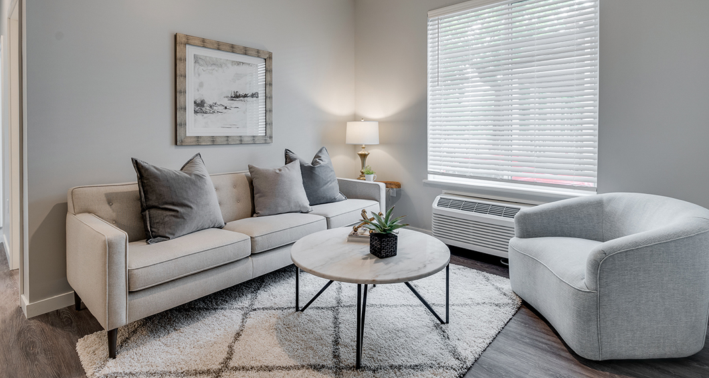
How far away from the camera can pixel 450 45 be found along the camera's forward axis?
3.70 metres

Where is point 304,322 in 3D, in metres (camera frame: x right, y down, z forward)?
(-0.29, 0.76, 2.23)

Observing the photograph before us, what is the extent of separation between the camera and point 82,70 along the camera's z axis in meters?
2.43

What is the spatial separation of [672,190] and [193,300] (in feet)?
10.3

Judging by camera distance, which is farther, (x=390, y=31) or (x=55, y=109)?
(x=390, y=31)

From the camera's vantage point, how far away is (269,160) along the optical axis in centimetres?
368

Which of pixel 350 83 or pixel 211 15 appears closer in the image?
pixel 211 15

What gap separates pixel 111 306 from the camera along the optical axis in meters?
1.85

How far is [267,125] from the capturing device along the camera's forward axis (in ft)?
11.8

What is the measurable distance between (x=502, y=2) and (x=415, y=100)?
1.16 m

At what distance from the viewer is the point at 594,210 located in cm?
251

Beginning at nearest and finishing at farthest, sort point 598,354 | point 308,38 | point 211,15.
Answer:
point 598,354, point 211,15, point 308,38

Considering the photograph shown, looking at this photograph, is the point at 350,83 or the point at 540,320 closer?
the point at 540,320

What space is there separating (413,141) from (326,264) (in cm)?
244

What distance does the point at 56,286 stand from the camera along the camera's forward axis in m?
2.43

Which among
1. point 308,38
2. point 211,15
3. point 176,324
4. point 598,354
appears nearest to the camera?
point 598,354

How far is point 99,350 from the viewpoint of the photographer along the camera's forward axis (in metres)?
1.95

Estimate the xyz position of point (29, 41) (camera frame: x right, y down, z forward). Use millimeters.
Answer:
(-1828, -829, 2199)

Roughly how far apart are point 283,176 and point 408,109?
5.35 feet

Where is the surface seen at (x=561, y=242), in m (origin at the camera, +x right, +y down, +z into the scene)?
(1.23, 0.32, 2.34)

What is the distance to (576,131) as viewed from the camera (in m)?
3.02

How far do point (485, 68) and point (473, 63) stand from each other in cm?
14

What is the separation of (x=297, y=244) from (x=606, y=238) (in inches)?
75.4
